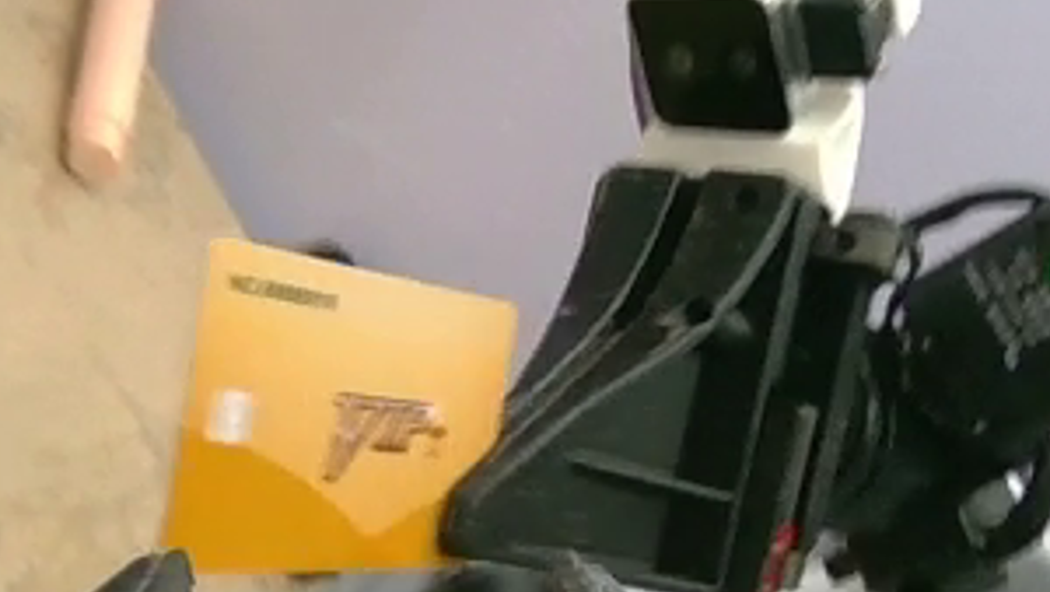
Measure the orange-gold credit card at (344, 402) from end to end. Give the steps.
True size ≈ 5.2 cm
Opposite edges: (317, 568), (367, 271)
Size in the image = √((367 - 317)² + (568 - 271)²) = 301 px
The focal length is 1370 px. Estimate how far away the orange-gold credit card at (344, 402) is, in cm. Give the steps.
Distance from the camera = focal length · true size / size in the image = 1370 · 5.2 / 301 = 23.7 cm
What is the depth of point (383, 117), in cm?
81.9
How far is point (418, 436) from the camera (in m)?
0.25
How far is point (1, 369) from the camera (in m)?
0.54
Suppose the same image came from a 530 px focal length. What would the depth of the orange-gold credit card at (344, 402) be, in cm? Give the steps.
Distance from the camera = focal length · true size / size in the image = 530 · 5.2 / 301 = 9.2 cm
